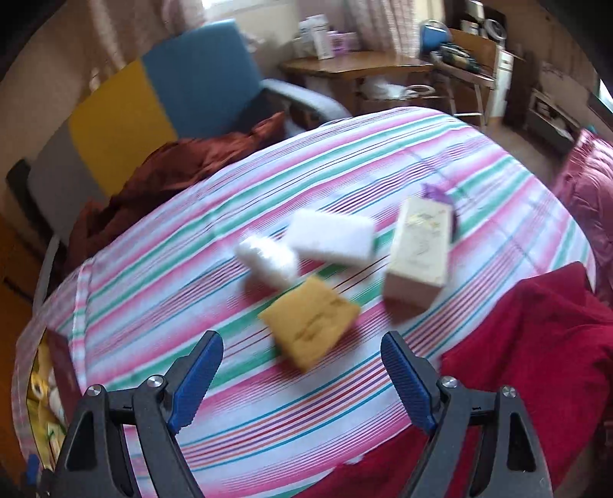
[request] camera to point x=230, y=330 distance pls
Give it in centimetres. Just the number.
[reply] 23
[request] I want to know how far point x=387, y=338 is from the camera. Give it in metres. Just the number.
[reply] 0.11
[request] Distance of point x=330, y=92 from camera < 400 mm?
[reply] no
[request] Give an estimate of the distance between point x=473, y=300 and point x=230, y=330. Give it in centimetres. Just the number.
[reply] 26
